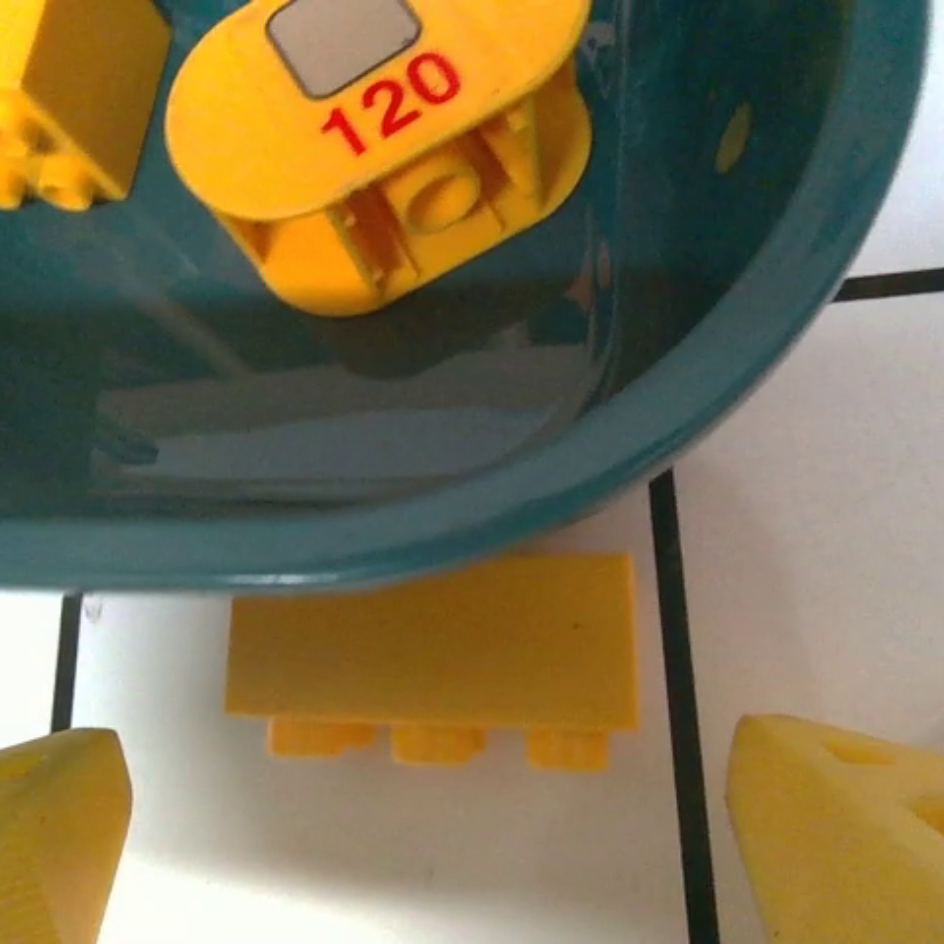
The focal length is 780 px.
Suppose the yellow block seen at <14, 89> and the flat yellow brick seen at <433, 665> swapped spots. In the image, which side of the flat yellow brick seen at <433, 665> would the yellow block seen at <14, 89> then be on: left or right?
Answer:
right
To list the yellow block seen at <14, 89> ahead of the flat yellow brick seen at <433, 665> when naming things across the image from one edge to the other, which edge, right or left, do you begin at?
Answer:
left
